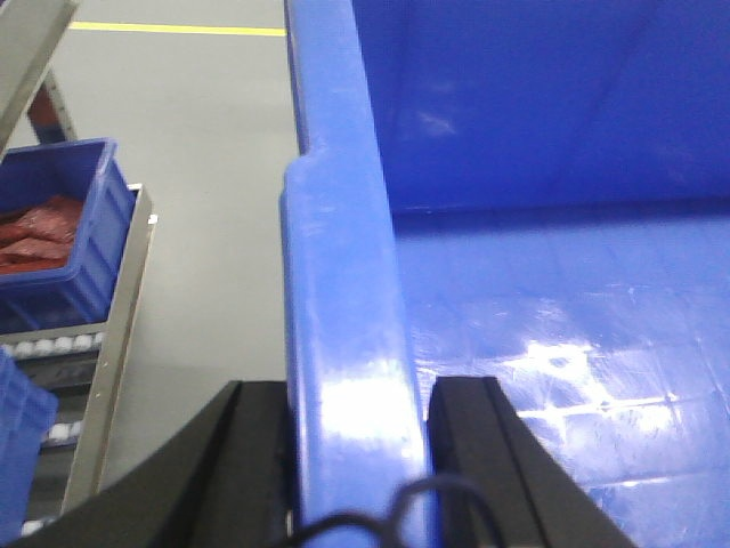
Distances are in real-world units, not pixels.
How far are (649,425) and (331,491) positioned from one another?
24.3 cm

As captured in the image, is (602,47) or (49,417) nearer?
(602,47)

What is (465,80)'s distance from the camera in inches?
9.92

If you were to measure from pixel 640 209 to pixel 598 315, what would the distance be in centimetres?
8.5

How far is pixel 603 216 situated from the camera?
0.34 m

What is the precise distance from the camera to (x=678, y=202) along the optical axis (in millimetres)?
355

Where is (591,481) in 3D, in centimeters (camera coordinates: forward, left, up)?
(25.9, -10.8, -10.5)

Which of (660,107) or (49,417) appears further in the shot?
(49,417)

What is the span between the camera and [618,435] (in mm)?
275

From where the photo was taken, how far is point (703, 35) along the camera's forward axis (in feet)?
0.82

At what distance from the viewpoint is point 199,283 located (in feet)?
3.48

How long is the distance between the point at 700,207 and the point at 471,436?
338 mm

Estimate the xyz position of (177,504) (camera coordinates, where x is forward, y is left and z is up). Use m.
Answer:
(0.073, 0.023, -0.033)

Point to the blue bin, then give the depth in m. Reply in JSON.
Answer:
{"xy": [548, 344], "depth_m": 0.292}

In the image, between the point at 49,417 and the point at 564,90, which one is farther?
the point at 49,417

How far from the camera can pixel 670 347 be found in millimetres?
306

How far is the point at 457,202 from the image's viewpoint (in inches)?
13.03

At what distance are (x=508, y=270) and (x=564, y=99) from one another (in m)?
0.10
